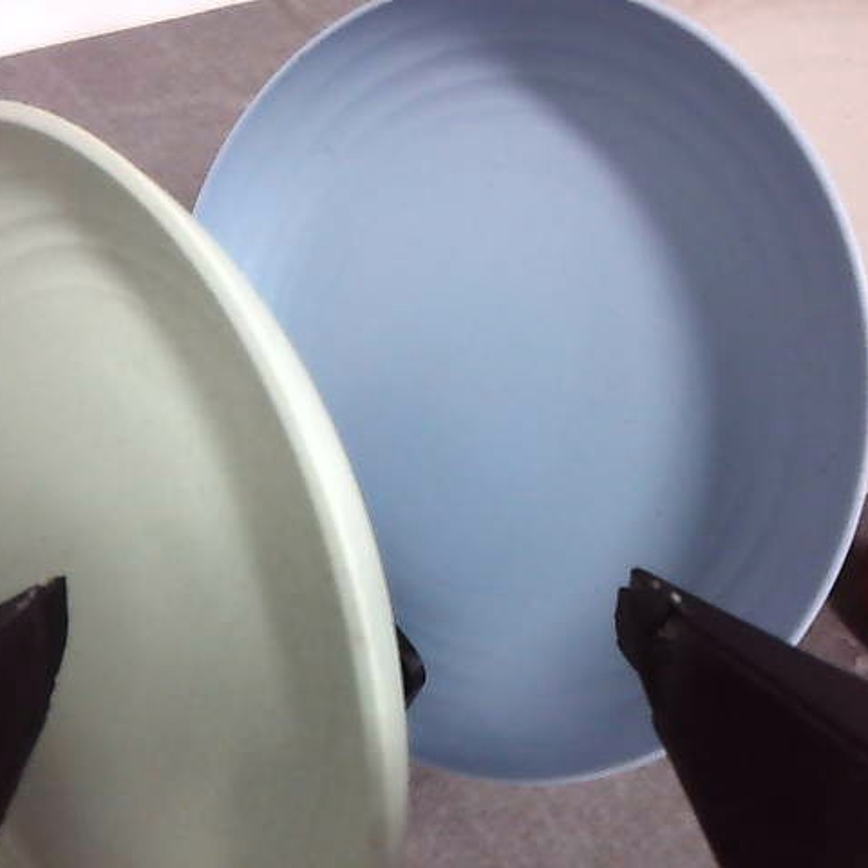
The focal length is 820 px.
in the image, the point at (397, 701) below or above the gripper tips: below
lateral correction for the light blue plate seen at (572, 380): right
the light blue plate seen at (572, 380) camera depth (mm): 206
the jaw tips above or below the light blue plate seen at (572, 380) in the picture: below
